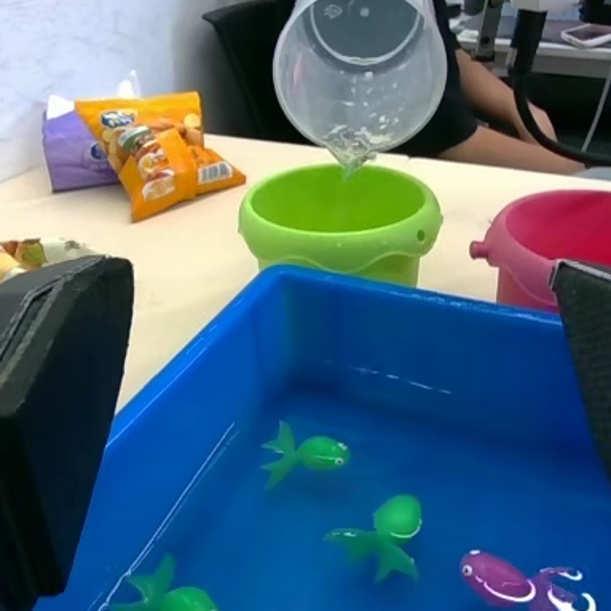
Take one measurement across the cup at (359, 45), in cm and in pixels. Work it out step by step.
Real span ≈ 9.4 cm
Edge pixels: (273, 67), (435, 26)
Span in the image = √((435 − 273)² + (67 − 26)²) = 167 px
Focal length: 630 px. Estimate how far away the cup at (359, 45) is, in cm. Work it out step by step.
Distance from the camera = focal length × real span ÷ span in the image = 630 × 9.4 ÷ 167 = 35.5 cm
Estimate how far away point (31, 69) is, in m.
0.697
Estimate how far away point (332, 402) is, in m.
0.320
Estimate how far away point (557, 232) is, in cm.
35.0
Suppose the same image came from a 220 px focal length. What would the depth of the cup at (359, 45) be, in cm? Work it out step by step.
Distance from the camera = focal length × real span ÷ span in the image = 220 × 9.4 ÷ 167 = 12.4 cm
